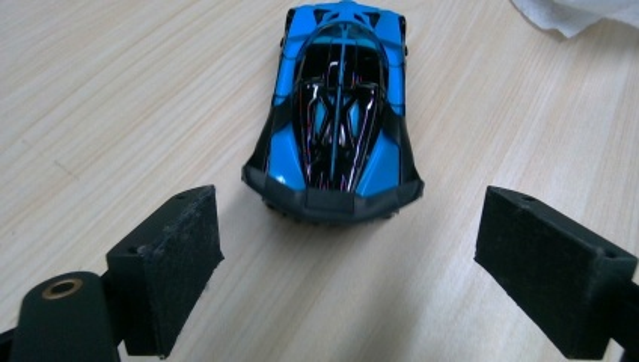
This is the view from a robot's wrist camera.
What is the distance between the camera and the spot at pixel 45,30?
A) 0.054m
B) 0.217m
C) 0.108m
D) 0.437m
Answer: B
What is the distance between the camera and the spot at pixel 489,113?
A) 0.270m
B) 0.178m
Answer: B
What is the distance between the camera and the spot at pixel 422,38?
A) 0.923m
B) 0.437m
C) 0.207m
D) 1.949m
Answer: C
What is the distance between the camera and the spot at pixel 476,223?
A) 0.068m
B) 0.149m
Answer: B
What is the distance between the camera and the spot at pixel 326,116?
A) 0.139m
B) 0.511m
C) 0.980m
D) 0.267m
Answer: A
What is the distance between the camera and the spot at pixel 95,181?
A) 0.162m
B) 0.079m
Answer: A
